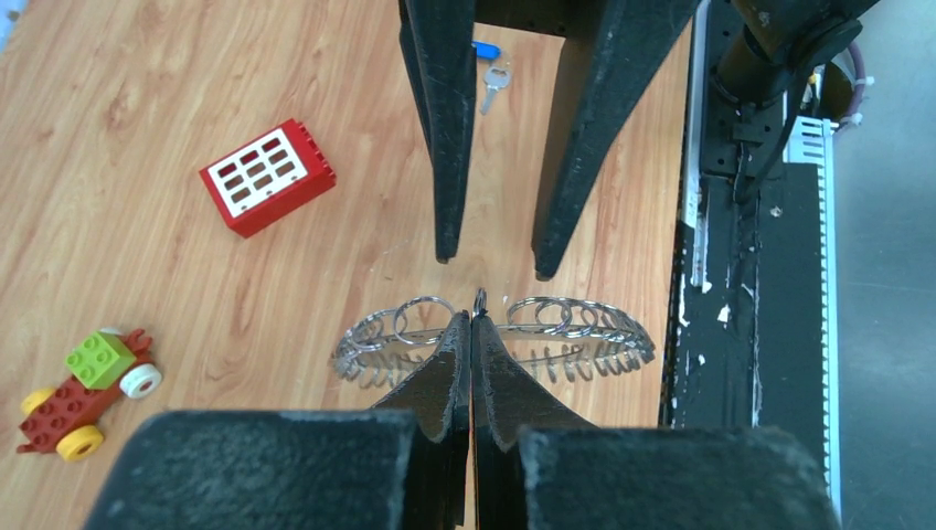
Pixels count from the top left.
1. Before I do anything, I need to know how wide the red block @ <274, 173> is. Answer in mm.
69
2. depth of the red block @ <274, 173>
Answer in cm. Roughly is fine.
41
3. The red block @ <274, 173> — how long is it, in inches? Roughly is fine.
4
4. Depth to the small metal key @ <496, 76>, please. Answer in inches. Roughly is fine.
18
